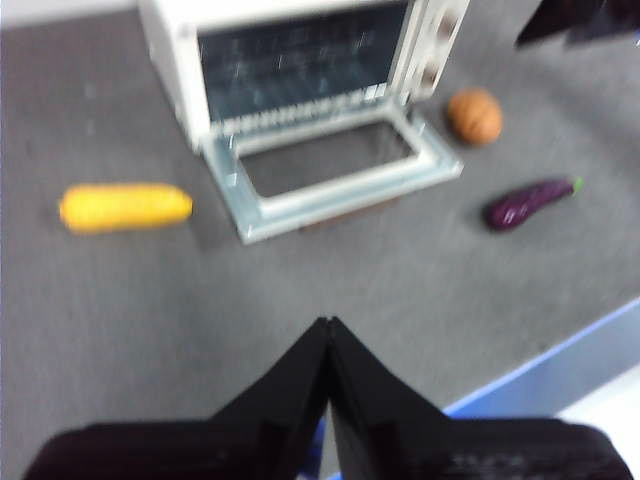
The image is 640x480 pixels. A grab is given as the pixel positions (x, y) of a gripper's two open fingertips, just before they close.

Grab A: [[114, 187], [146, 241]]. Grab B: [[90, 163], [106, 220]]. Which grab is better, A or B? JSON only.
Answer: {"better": "A", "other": "finger_hits_object"}

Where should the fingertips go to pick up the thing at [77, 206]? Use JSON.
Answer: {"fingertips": [[123, 185], [140, 243]]}

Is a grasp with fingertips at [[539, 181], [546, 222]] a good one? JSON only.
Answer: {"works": true}

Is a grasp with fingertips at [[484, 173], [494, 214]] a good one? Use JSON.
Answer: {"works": false, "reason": "finger_hits_object"}

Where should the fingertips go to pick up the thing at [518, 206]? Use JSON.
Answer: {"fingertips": [[510, 185], [550, 226]]}

